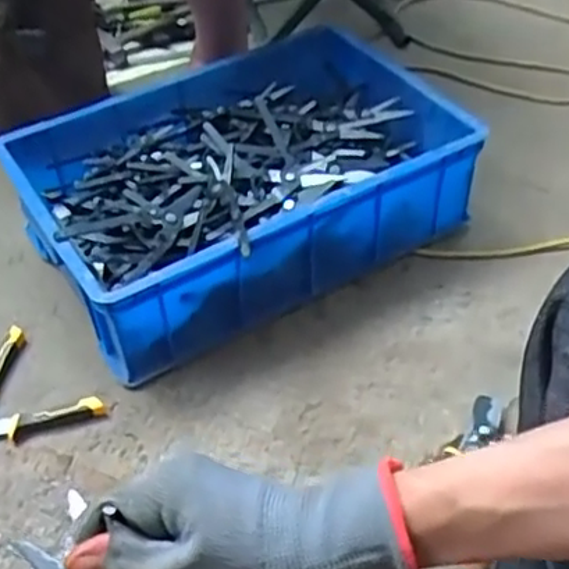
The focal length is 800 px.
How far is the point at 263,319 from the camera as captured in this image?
942mm

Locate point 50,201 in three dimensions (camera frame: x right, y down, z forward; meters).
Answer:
(-0.298, -0.106, 1.020)

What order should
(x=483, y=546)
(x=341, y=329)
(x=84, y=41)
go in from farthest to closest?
1. (x=84, y=41)
2. (x=341, y=329)
3. (x=483, y=546)

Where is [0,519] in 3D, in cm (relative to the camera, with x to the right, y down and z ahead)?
(-16.3, 13.5, 45.6)

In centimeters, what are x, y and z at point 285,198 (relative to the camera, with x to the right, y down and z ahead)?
(0.2, -9.9, 92.3)

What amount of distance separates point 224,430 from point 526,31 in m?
0.909

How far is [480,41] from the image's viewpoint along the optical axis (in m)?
1.354

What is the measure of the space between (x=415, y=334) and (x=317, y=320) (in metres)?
0.115

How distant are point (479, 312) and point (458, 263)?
8.7cm

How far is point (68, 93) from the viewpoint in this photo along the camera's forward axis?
45.77 inches

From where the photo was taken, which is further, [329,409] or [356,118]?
[356,118]

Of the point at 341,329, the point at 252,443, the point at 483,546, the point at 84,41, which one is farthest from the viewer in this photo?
the point at 84,41

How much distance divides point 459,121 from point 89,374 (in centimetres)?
55.6

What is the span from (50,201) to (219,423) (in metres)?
0.381

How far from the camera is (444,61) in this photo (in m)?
1.330

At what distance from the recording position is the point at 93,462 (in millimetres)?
854

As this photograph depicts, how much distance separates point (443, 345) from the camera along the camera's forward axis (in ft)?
3.002

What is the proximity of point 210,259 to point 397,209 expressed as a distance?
252 mm

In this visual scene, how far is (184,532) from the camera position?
326 mm

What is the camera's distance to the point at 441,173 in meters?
0.957

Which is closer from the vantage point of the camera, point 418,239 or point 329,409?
point 329,409

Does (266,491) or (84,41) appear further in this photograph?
(84,41)

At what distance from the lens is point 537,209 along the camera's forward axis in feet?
3.532
